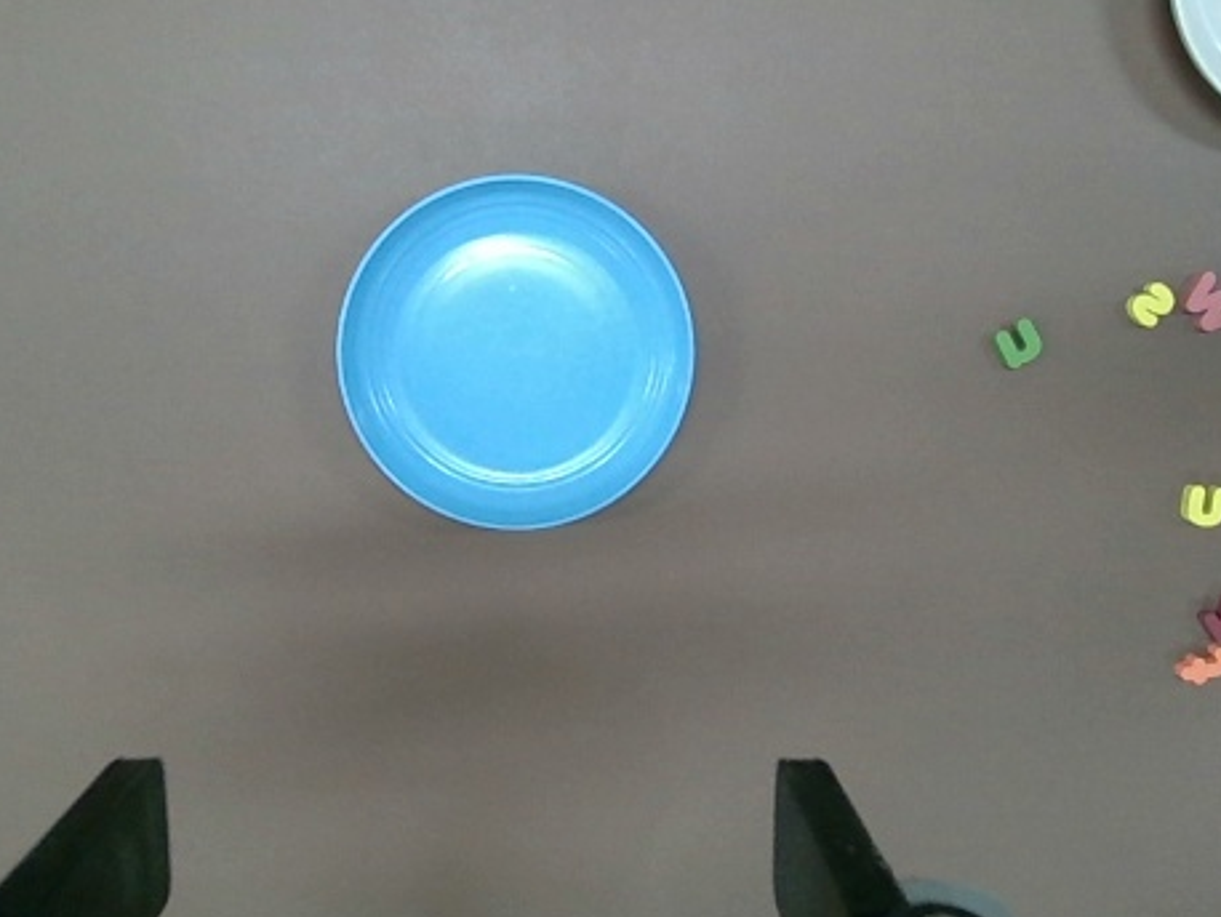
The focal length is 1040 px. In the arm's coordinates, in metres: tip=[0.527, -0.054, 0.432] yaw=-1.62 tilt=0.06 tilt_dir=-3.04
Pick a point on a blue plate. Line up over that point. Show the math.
Blue plate: at (515, 345)
Spot straight below the gripper: (514, 387)
Offset right in the picture ≈ 0.002 m
Offset up in the picture ≈ 0.024 m
Picture right, in the arm's axes = (cos(yaw), sin(yaw)) = (cos(-1.62), sin(-1.62)) = (-0.049, -0.999)
Picture up, in the arm's axes = (-sin(yaw), cos(yaw)) = (0.999, -0.049)
Move = offset right × picture right + offset up × picture up = 0.002 × (-0.049, -0.999) + 0.024 × (0.999, -0.049) = (0.024, -0.003) m
New position = tip + move = (0.527, -0.054) + (0.024, -0.003) = (0.551, -0.057) m
Length of the move = √(0.024² + (-0.003)²) = 0.024 m
Lined up to begin with (within 0.02 m)? 0.024 ≥ 0.02, so no
